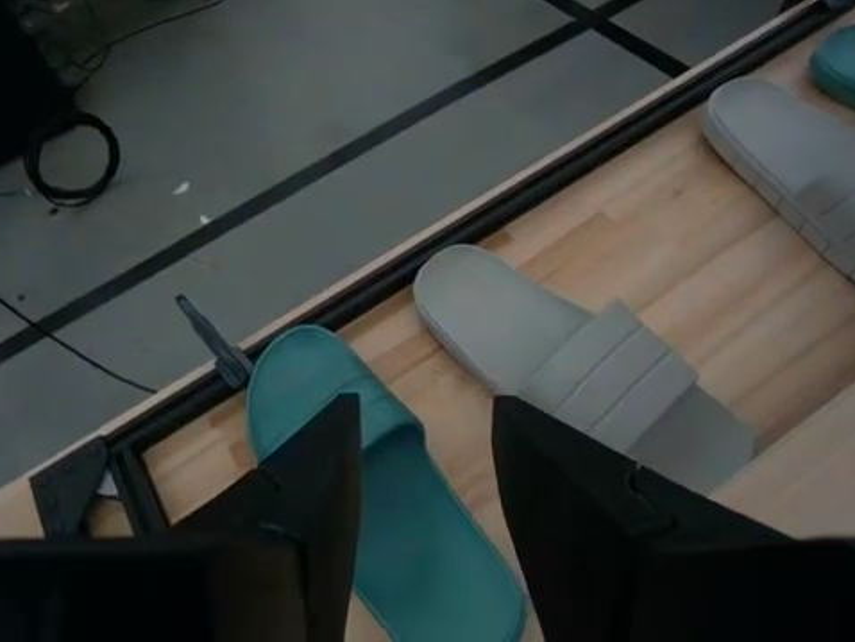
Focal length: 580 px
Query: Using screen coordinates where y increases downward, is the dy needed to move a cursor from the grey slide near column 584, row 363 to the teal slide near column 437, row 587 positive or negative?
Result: positive
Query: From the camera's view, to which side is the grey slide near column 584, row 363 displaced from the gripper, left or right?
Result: right
